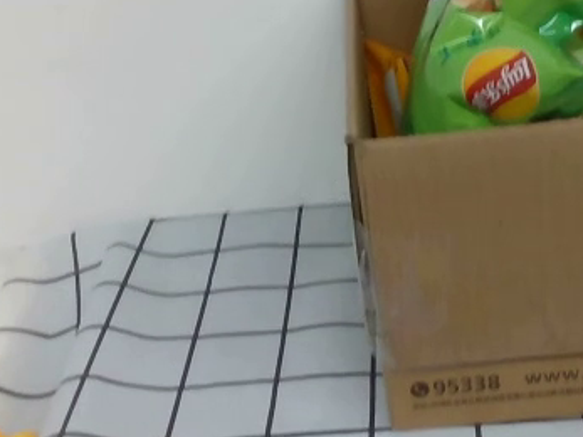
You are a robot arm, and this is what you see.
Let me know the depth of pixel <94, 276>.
approximately 636mm

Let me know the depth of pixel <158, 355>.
approximately 551mm

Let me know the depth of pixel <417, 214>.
approximately 401mm

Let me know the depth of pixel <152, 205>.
approximately 666mm

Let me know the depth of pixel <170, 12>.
approximately 596mm

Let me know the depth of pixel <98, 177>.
approximately 655mm

